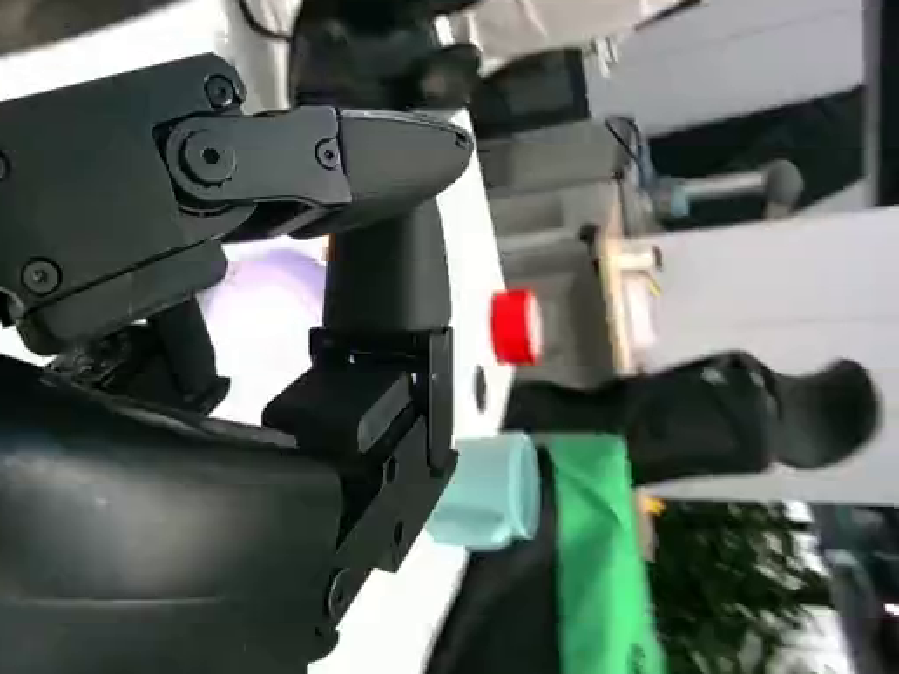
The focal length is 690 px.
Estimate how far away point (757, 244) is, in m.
1.80
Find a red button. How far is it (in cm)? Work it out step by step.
Location: (514, 326)
Endpoints: (512, 289), (519, 365)
Span in the image = √((519 - 512)² + (365 - 289)²) = 76 px
Actual span ≈ 9.3 cm
Depth = focal length × actual span / span in the image = 690 × 9.3 / 76 = 84.4 cm
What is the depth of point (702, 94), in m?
2.39
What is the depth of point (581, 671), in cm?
89.4
